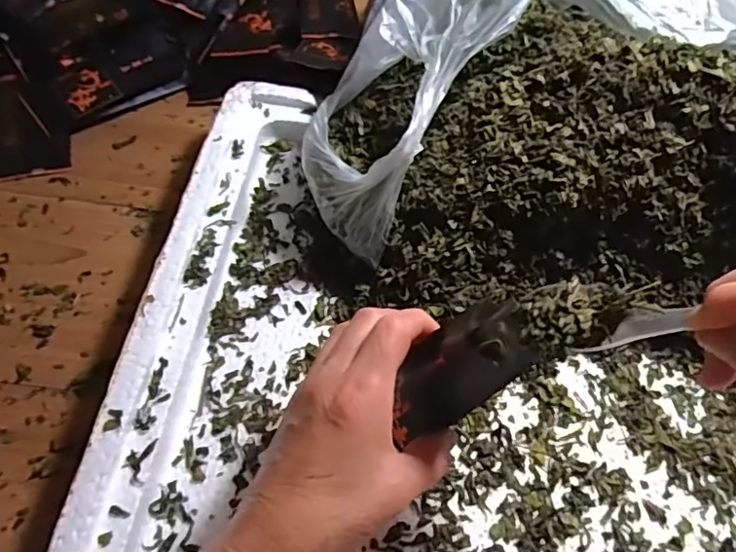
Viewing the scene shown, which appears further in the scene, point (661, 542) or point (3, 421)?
point (3, 421)

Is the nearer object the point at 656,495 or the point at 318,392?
the point at 318,392

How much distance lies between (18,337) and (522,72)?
0.393 meters

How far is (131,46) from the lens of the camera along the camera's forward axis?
512mm

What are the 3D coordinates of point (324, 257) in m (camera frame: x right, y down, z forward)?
(-0.031, -0.014, 0.410)

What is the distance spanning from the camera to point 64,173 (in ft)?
1.536

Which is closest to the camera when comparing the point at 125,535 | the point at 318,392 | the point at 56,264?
the point at 318,392

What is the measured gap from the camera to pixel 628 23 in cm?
37.9

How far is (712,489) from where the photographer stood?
338mm

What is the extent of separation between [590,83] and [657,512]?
0.908ft

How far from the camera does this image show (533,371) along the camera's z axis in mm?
365

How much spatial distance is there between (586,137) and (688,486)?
232 mm

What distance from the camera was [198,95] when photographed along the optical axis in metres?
0.526

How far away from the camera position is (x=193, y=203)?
1.292 feet

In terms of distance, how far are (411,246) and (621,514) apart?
211 millimetres

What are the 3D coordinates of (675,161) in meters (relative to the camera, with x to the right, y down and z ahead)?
(0.202, -0.076, 0.348)

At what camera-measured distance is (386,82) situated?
0.411 meters

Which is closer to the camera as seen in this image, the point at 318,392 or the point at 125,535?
the point at 318,392

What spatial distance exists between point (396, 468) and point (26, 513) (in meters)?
0.232

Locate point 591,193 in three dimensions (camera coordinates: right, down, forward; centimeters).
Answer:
(14.5, -5.4, 34.7)

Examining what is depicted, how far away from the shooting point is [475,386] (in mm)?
270

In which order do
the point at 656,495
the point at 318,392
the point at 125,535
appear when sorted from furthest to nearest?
the point at 656,495 > the point at 125,535 > the point at 318,392

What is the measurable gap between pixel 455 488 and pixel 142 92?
424 millimetres
